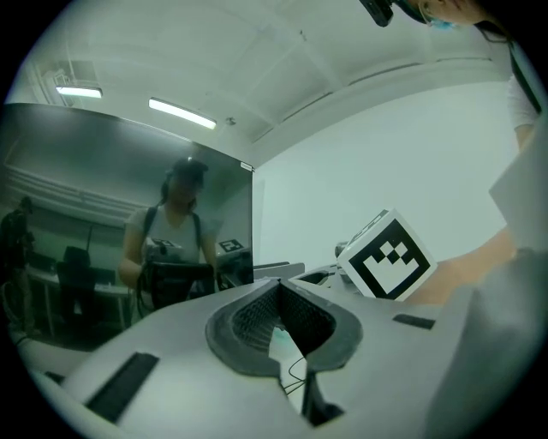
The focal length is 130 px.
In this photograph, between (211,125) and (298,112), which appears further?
(298,112)

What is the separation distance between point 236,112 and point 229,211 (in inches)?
123.05

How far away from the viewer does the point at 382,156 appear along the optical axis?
37.74 inches

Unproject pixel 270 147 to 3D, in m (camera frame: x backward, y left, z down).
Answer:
(-2.616, 0.122, -1.515)

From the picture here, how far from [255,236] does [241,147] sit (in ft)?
7.54

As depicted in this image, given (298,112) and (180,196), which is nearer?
(180,196)

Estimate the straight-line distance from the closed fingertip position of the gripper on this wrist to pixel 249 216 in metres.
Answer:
0.11

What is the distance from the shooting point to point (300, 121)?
6.951 feet

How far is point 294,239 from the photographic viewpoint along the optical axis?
162.5 cm

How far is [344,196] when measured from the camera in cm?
122.7

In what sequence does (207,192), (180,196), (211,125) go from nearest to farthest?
(180,196)
(207,192)
(211,125)

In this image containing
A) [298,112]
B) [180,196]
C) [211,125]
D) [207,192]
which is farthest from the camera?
[298,112]

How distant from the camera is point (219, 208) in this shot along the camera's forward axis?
0.533 ft

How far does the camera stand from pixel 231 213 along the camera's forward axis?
0.571 feet

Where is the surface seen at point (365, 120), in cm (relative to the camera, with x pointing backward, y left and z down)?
(-108.0, -100.5, -108.1)

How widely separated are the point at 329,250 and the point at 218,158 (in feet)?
4.42

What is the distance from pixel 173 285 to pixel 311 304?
13.6 cm

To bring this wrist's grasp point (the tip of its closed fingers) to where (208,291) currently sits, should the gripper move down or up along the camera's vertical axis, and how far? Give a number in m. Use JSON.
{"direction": "down", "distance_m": 0.035}

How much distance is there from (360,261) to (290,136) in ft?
8.59

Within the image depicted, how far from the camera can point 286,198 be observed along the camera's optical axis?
1.83 meters

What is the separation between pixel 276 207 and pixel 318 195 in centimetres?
68.1

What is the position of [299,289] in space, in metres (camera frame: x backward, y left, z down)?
(-0.088, -0.018, 0.054)

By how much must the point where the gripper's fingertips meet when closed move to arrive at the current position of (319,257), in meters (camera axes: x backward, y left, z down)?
(-1.225, -0.473, 0.396)

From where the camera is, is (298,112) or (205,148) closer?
(205,148)

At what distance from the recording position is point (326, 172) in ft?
4.64

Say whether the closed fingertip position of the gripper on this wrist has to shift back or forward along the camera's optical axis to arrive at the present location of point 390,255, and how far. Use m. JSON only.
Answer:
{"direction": "back", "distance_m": 0.026}

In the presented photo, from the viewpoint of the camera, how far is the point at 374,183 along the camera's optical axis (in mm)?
1015
